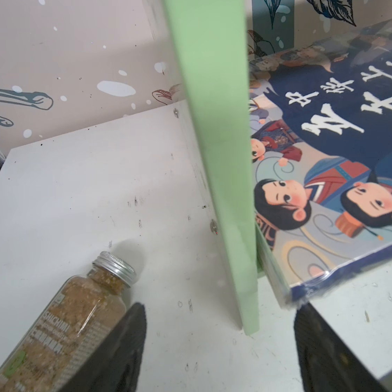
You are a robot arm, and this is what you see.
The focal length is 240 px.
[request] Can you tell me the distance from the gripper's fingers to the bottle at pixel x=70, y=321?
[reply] roughly 158 mm
